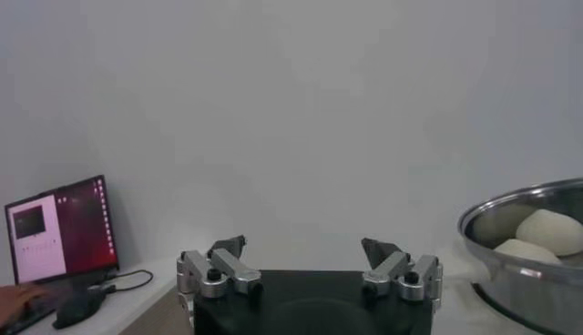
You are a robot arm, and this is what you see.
| distant one of pixel [96, 146], pixel [160, 300] | Pixel [96, 146]. |
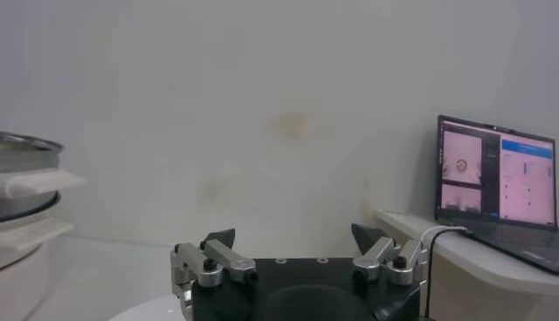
| distant one of pixel [222, 44], pixel [330, 249] | Pixel [330, 249]. |
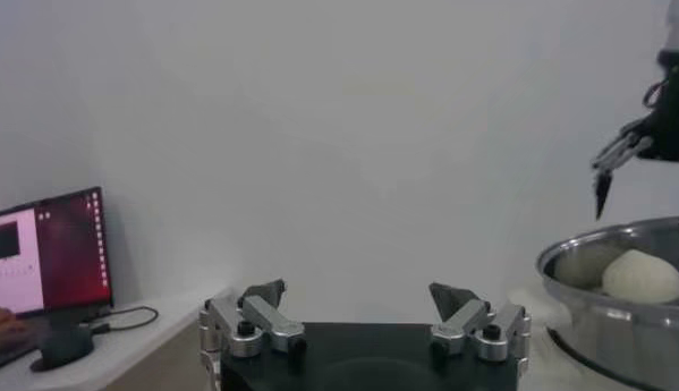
| distant one of pixel [418, 13], pixel [217, 186] | Pixel [217, 186]. |
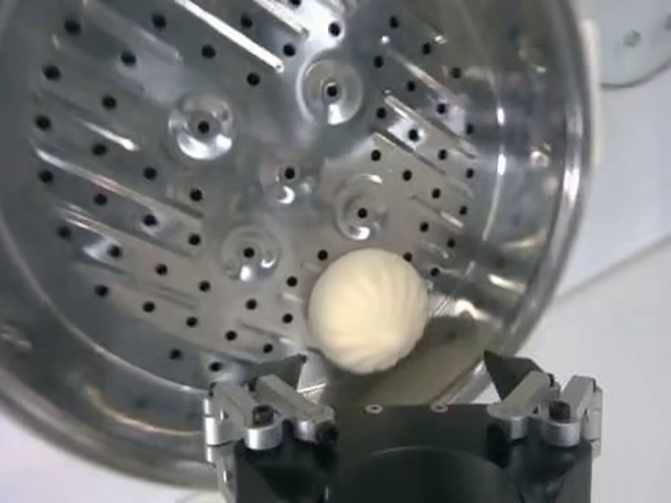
| distant one of pixel [289, 146], pixel [611, 74] | Pixel [611, 74]. |
